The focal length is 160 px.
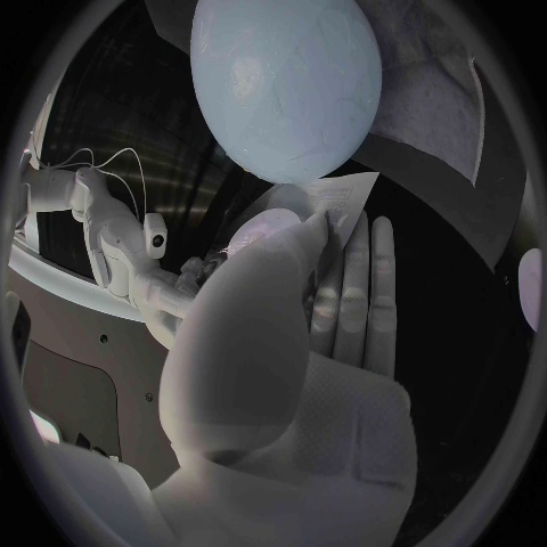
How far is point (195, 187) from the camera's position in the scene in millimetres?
1050

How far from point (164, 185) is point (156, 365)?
3.939ft

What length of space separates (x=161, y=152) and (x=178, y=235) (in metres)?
0.56

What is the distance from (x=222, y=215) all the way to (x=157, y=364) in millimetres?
1212

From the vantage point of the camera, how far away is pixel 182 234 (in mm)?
1171

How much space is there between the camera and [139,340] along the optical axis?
3.387 feet

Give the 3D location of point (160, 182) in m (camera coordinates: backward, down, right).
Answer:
(-0.886, -0.538, -0.844)

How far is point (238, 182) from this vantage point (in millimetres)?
1169

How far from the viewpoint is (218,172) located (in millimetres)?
1074

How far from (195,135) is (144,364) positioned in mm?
1513

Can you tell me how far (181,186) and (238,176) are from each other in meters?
0.46

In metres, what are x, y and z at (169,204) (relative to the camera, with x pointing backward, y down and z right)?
(-1.001, -0.434, -0.822)

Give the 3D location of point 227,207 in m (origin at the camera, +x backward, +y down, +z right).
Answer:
(-1.241, -0.451, -0.403)

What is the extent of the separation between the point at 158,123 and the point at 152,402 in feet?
5.42

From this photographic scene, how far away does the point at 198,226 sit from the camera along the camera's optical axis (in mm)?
1206

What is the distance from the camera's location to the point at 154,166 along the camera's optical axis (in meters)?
0.81

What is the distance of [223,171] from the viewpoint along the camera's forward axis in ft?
3.56

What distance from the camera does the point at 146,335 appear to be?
1.11 meters
